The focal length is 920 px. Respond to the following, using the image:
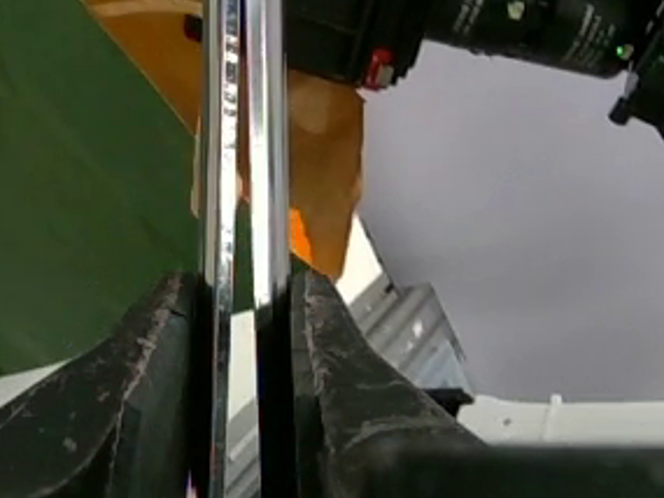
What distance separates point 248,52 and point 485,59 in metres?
0.75

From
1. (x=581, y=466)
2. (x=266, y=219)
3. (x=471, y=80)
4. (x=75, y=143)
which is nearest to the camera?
(x=581, y=466)

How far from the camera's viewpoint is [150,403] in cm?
9.3

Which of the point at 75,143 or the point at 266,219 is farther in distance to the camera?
the point at 75,143

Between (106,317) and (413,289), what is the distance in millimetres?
565

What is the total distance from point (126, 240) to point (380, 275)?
57.7 cm

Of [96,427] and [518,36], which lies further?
[518,36]

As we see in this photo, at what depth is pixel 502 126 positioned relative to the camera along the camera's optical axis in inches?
34.02

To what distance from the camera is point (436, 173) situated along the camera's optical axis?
0.91 meters

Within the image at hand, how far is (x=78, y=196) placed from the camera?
35.7 centimetres

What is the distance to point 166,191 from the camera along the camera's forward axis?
340 millimetres

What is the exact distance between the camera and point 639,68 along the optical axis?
0.41 m

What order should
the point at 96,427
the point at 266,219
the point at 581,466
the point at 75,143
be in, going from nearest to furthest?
the point at 581,466
the point at 96,427
the point at 266,219
the point at 75,143

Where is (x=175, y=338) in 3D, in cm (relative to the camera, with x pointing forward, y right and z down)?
(11.3, -1.9, 1.1)

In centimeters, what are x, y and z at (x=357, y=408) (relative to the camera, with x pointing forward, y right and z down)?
(9.0, 0.2, 1.5)

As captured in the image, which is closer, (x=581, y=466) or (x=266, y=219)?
(x=581, y=466)

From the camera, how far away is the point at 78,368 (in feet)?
0.33

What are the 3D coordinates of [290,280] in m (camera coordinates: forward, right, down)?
(0.136, -0.006, 0.005)

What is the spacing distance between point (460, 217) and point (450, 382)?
17.1cm

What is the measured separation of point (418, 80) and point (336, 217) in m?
0.50

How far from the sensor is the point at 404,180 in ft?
3.05

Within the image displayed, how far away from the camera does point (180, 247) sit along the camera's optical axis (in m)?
0.36

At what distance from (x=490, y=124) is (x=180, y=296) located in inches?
30.32
